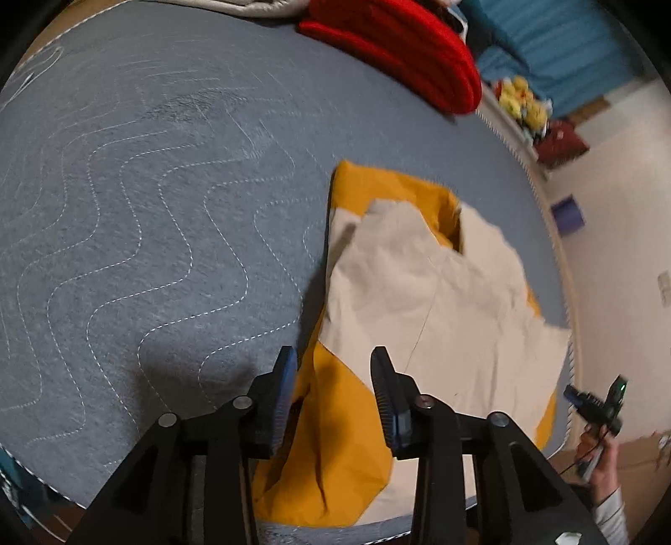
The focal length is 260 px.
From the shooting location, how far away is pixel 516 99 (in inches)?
32.84

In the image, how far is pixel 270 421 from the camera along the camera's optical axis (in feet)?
0.232

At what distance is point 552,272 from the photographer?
0.758 m

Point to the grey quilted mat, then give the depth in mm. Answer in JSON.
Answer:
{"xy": [146, 209], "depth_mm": 177}

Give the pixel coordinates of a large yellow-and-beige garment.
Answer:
[419, 293]

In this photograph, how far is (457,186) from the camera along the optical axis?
1.568ft

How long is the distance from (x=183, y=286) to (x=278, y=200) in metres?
0.127

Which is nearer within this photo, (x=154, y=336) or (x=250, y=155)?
(x=154, y=336)

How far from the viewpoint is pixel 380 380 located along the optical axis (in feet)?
0.320

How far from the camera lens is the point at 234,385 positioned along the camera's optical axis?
0.180 m

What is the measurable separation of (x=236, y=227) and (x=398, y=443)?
0.211m

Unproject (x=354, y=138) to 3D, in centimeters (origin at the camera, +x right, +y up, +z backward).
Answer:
(3.2, 22.4, -34.7)

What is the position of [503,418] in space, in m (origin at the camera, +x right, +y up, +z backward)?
(0.055, -0.044, -0.062)

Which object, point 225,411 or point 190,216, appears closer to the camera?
point 225,411

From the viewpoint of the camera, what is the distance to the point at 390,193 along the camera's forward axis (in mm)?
299

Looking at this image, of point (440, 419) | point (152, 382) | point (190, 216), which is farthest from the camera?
point (190, 216)

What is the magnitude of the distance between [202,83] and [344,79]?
31.0cm

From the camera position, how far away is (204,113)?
23.0 cm

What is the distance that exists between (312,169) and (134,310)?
24.1cm
